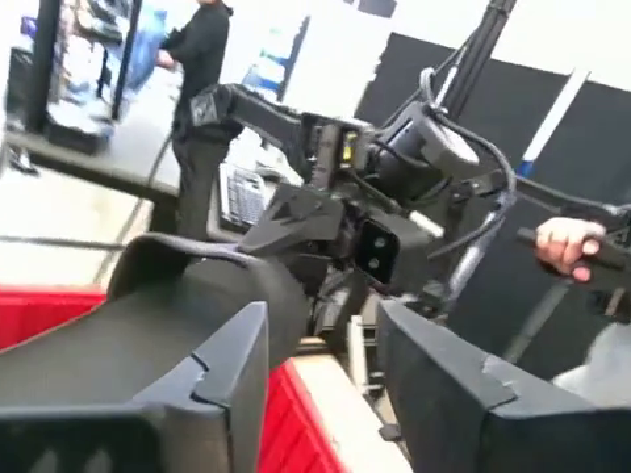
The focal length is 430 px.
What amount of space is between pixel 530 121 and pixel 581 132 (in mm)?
305

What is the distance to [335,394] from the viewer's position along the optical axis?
0.792 metres

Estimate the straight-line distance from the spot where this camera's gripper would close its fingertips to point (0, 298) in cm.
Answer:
47.7

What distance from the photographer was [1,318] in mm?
437

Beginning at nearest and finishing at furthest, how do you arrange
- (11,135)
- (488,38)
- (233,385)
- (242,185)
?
(233,385) → (488,38) → (11,135) → (242,185)

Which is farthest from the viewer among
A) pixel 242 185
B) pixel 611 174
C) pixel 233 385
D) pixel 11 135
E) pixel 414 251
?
pixel 611 174

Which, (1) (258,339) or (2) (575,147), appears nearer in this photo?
(1) (258,339)

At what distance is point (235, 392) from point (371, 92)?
152.17 inches

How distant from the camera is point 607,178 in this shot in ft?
7.301

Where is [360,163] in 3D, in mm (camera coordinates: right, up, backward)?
(38, 62, -368)

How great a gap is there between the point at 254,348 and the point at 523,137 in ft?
9.423

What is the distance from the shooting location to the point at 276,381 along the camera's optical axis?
50.4 cm

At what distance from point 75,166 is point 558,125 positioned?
245.3 cm

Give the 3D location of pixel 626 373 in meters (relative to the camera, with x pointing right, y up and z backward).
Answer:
(0.438, -0.194, -0.628)

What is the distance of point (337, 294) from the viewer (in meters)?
0.868

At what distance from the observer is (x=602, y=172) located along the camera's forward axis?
7.360 ft

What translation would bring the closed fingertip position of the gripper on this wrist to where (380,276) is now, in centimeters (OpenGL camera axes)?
(4.8, -1.1, -22.7)

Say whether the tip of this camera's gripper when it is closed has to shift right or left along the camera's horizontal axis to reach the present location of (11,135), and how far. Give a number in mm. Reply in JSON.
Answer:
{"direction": "left", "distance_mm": 724}

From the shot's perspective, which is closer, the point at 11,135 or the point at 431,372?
the point at 431,372

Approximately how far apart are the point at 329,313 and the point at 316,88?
12.896 ft

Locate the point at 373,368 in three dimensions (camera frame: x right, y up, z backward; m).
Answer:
(0.130, -0.300, -0.972)

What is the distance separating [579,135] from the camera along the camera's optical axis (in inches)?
92.76

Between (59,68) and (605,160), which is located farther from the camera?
(605,160)

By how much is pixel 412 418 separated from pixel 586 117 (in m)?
2.735

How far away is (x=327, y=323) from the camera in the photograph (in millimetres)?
892

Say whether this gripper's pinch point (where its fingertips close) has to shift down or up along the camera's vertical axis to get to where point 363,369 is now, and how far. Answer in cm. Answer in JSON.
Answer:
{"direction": "down", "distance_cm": 24.3}

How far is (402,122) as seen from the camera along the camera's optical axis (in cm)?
37.2
